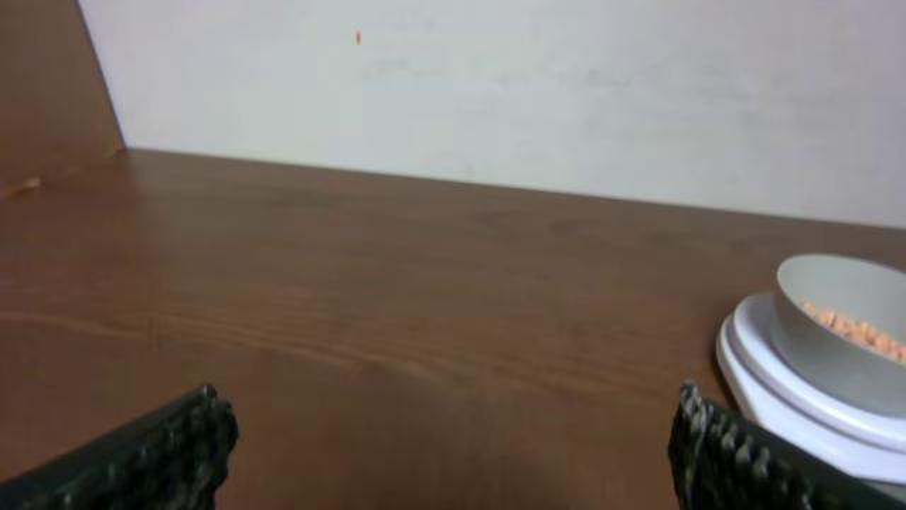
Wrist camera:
In the wrist camera view, aligning the jaws with the white scale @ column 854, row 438 takes a move of 23.1 centimetres right and 14.0 centimetres down.
From the end effector fingertips to the bowl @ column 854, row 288 it is 36.8 centimetres.
The white scale lies ahead of the gripper tips, along the gripper axis, by 12.1 centimetres.
